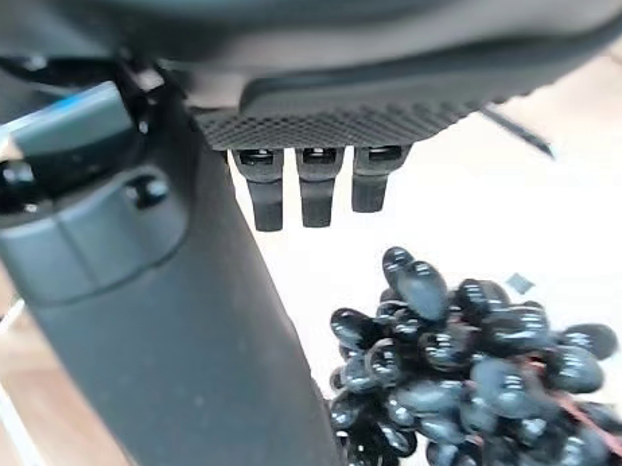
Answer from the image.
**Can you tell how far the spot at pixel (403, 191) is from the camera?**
Along the camera's viewing axis, the spot at pixel (403, 191) is 250mm out.

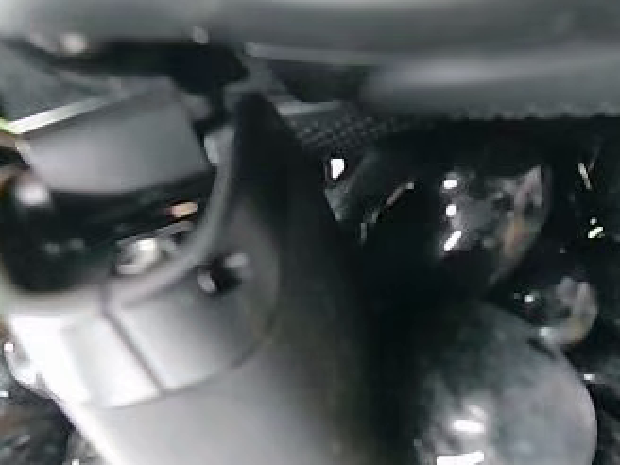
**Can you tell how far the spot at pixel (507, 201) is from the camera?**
Along the camera's viewing axis, the spot at pixel (507, 201) is 72mm out.

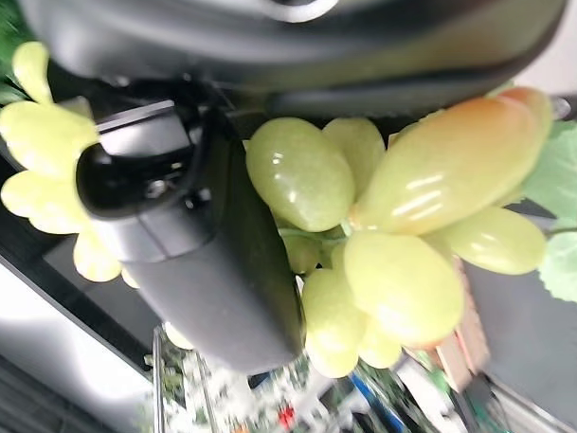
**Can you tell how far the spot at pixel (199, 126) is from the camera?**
Along the camera's viewing axis, the spot at pixel (199, 126) is 61mm out.

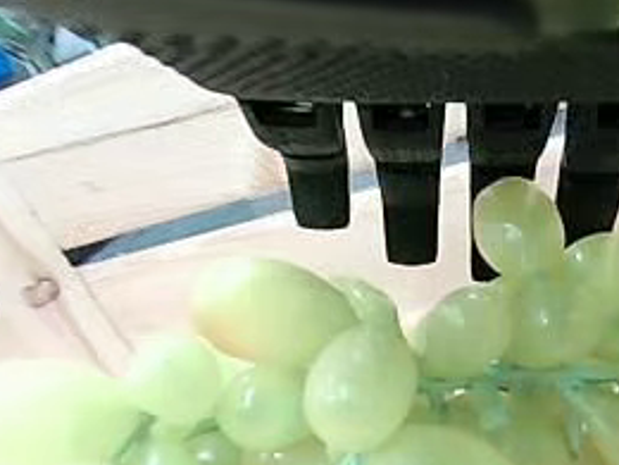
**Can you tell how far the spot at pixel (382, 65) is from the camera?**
Along the camera's viewing axis, the spot at pixel (382, 65) is 73mm out.

